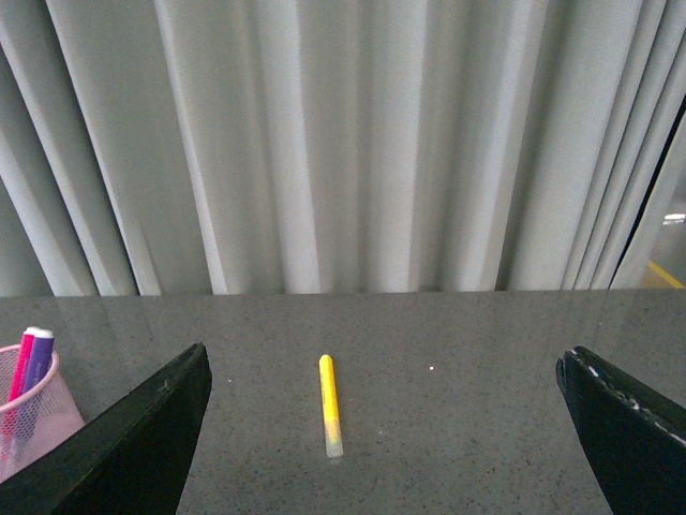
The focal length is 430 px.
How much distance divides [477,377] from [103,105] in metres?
0.56

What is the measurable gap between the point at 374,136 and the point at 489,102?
6.06 inches

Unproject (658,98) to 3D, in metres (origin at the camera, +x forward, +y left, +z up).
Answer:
(0.512, -0.382, 0.199)

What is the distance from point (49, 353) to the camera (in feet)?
1.26

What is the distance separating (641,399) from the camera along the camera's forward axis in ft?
0.25

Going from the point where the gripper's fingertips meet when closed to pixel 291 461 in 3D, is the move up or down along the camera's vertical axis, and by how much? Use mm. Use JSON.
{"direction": "down", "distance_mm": 167}

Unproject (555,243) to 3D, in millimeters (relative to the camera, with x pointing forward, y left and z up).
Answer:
(616, -307, 29)

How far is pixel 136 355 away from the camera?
21.79 inches

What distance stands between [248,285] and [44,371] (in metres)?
0.34

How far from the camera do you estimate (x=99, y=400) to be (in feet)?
1.58

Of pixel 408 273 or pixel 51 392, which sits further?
pixel 408 273

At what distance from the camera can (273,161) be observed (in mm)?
595

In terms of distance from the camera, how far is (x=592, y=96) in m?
0.50

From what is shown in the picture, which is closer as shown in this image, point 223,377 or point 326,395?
point 326,395

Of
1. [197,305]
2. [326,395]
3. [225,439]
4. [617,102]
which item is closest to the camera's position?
[225,439]

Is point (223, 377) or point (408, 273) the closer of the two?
point (223, 377)

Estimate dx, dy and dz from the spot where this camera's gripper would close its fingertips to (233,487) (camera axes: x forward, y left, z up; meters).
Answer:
(0.281, 0.107, -0.180)

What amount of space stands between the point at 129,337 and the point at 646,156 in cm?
72.9

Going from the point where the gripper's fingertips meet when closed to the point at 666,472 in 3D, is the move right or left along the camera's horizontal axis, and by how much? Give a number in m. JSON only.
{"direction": "right", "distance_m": 0.045}

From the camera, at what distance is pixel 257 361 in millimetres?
533

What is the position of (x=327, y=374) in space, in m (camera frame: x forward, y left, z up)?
(0.492, 0.019, -0.129)

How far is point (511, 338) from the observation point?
1.850 ft

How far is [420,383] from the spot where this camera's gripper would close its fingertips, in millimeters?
418

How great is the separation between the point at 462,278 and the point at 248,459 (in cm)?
42.3

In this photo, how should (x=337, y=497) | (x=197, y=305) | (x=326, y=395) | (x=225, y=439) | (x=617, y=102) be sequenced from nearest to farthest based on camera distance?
(x=337, y=497)
(x=225, y=439)
(x=326, y=395)
(x=617, y=102)
(x=197, y=305)

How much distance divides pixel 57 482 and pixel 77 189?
2.023 ft

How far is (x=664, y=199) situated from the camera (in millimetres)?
576
